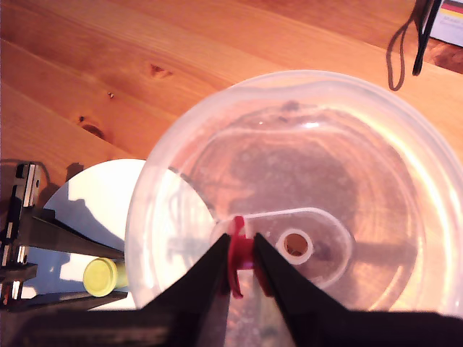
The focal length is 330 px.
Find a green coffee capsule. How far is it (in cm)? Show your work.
Location: (100, 276)
Edge pixels: (101, 257), (107, 294)
Span in the image = √((107 - 101)² + (294 - 257)²) = 37 px
Actual span ≈ 2.9 cm
Depth = focal length · actual span / span in the image = 330 · 2.9 / 37 = 25.9 cm
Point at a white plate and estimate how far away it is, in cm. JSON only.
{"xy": [100, 199], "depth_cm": 31.8}
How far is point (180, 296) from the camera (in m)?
0.084
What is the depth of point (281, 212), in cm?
22.4
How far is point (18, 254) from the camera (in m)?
0.259
